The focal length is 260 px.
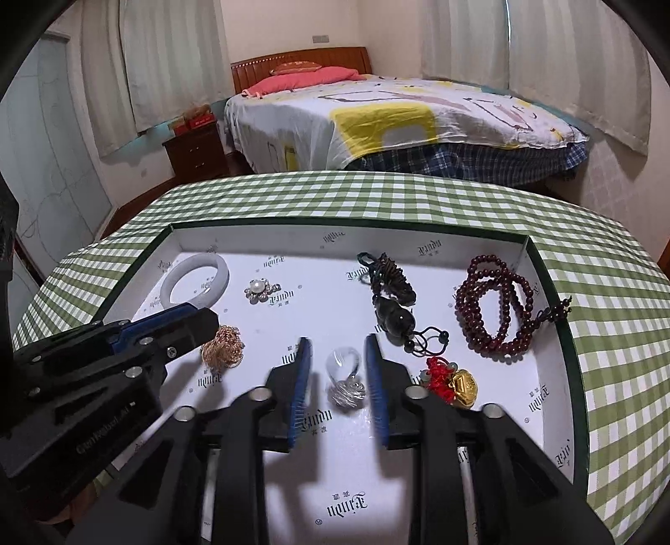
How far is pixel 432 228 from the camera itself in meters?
0.172

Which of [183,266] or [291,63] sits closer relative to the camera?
[183,266]

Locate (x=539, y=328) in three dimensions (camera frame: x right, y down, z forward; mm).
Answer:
(127, 30, 124)

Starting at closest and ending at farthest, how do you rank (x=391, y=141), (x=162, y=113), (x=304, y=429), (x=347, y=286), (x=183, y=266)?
1. (x=304, y=429)
2. (x=347, y=286)
3. (x=183, y=266)
4. (x=391, y=141)
5. (x=162, y=113)

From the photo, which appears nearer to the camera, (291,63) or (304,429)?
(304,429)

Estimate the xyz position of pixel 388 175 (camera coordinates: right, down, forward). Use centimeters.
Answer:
(7.5, -15.6, 35.5)

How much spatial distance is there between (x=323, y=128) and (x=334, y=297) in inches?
13.30

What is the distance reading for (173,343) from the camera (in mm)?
102

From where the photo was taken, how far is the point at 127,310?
7.01 inches

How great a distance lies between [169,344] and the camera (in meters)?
0.100

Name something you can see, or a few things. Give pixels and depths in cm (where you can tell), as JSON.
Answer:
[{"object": "red bead strand", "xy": [496, 308]}, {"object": "silver ring", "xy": [346, 377]}, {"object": "dark pendant", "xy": [392, 310], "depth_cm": 15.2}]

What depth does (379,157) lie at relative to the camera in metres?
0.413

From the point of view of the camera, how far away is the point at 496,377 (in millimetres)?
121

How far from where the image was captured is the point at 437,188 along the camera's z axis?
0.316m

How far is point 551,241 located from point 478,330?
0.179 meters

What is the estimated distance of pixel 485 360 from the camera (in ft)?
0.427

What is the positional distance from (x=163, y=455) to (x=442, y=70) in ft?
7.092

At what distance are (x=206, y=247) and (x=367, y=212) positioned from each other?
174mm
